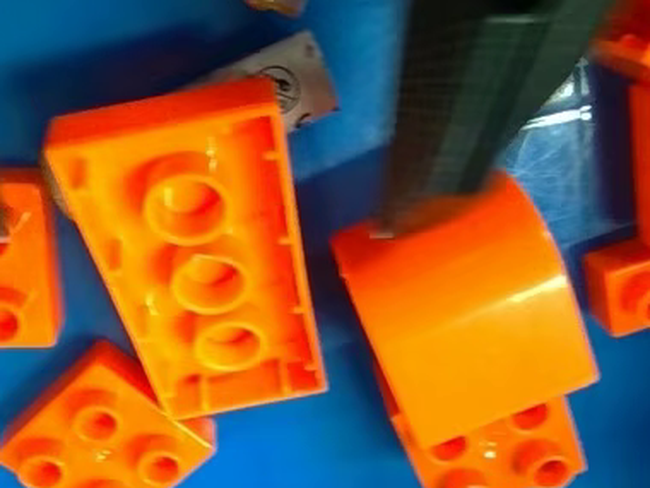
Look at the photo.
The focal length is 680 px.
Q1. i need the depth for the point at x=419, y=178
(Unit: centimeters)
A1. The distance between the camera and the point at x=419, y=178 comes out to 8.1 centimeters.

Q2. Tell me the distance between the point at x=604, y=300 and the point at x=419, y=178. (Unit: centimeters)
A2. Going straight from the point at x=604, y=300 to the point at x=419, y=178 covers 7.1 centimeters.

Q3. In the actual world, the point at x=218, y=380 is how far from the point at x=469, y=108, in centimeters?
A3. As the crow flies, the point at x=218, y=380 to the point at x=469, y=108 is 7.8 centimeters.

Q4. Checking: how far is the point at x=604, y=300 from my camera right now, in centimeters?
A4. In this image, the depth of the point at x=604, y=300 is roughly 13.4 centimeters.

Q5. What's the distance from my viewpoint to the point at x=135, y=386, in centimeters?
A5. The point at x=135, y=386 is at a depth of 13.1 centimeters.

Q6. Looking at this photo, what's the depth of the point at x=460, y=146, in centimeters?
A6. From where the picture was taken, the point at x=460, y=146 is about 7.5 centimeters away.

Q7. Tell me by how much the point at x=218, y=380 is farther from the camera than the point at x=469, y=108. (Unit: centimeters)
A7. The point at x=218, y=380 is more remote from the camera than the point at x=469, y=108 by 5.7 centimeters.

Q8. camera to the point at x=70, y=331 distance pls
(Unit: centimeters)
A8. The depth of the point at x=70, y=331 is 13.3 centimeters.

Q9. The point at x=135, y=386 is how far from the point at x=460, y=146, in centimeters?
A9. distance from the point at x=460, y=146 to the point at x=135, y=386 is roughly 8.6 centimeters

